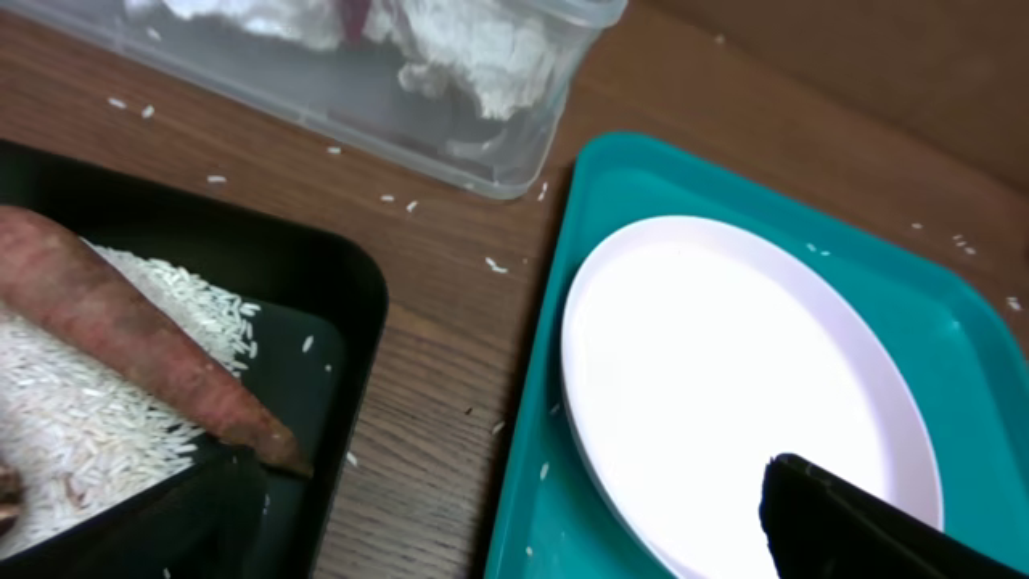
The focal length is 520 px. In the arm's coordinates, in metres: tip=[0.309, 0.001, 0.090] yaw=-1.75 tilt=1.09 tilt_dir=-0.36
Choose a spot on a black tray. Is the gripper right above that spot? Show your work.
Black tray: pixel (295, 267)
Spot straight below the gripper: (414, 551)
Error right in the picture ≈ -0.057 m
Error up in the picture ≈ 0.082 m
Picture right, in the arm's axes = (cos(yaw), sin(yaw)) = (cos(-1.75), sin(-1.75)) = (-0.178, -0.984)
Picture up, in the arm's axes = (-sin(yaw), cos(yaw)) = (0.984, -0.178)
Move = error right × picture right + error up × picture up = -0.057 × (-0.178, -0.984) + 0.082 × (0.984, -0.178) = (0.091, 0.041) m
Goal = tip + move = (0.309, 0.001) + (0.091, 0.041) = (0.400, 0.042) m
Length of the move = √(0.091² + 0.041²) = 0.100 m
Lined up (within 0.02 m)? 0.100 ≥ 0.02, so no
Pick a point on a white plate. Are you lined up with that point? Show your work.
White plate: pixel (730, 370)
Spot straight below the gripper: (414, 551)
Error right in the picture ≈ 0.139 m
Error up in the picture ≈ 0.084 m
Picture right, in the arm's axes = (cos(yaw), sin(yaw)) = (cos(-1.75), sin(-1.75)) = (-0.178, -0.984)
Picture up, in the arm's axes = (-sin(yaw), cos(yaw)) = (0.984, -0.178)
Move = error right × picture right + error up × picture up = 0.139 × (-0.178, -0.984) + 0.084 × (0.984, -0.178) = (0.058, -0.152) m
Goal = tip + move = (0.309, 0.001) + (0.058, -0.152) = (0.367, -0.151) m
Length of the move = √(0.058² + (-0.152)²) = 0.163 m
Lined up (within 0.02 m)? 0.163 ≥ 0.02, so no
